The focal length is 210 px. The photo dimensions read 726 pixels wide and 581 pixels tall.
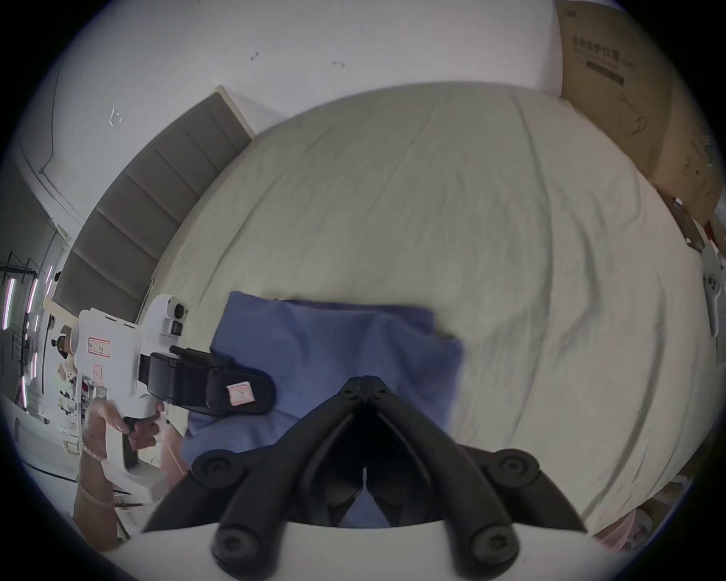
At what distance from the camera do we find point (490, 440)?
0.397 feet

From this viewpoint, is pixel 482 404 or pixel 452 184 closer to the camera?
pixel 482 404

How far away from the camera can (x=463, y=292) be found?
0.596ft

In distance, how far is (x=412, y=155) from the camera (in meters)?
0.298

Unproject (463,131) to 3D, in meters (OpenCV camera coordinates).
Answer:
(0.186, -0.297, 0.300)

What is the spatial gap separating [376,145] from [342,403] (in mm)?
421

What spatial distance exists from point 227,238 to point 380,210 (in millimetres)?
308

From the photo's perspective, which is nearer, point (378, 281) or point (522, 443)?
point (522, 443)

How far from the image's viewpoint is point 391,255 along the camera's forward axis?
22.3 centimetres

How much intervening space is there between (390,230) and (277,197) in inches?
9.98

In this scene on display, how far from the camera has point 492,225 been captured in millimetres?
200

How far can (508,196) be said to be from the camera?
21.0 centimetres

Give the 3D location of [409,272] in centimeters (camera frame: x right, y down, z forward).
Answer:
(4.6, -1.8, 20.7)

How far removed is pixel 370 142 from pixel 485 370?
42.4 centimetres

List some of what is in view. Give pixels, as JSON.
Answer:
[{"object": "shirt", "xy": [334, 346]}]

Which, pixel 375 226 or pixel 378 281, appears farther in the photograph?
pixel 375 226

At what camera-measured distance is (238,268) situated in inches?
11.92

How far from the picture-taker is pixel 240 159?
673 mm
